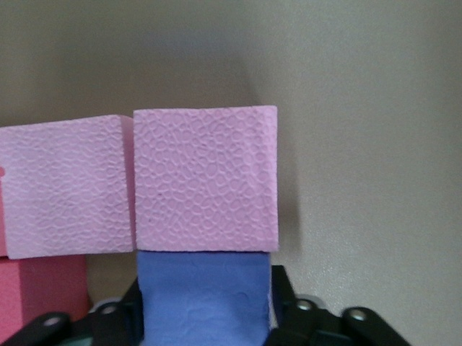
The pink block at (206, 161) lies roughly 8 centimeters from the fingertips.
The distance between the lens and the red block at (37, 286) is 14 centimeters.
To bring the tool in line with the red block at (37, 286), nudge it left.
